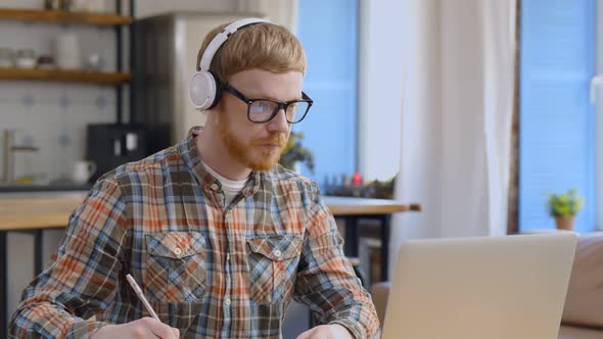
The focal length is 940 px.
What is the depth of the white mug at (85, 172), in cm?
551.6
